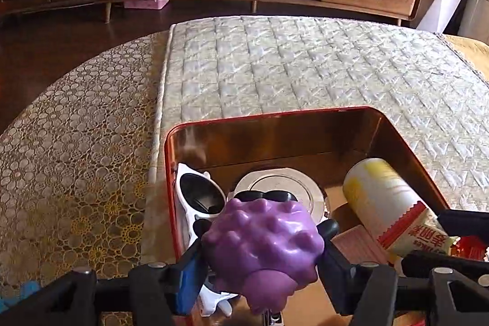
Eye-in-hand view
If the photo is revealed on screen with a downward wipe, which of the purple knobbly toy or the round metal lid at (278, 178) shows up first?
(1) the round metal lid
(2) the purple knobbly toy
(1) the round metal lid
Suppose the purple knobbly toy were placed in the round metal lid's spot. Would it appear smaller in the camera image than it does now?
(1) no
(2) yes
(2) yes
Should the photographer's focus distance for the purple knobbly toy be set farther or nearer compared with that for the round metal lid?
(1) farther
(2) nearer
(2) nearer
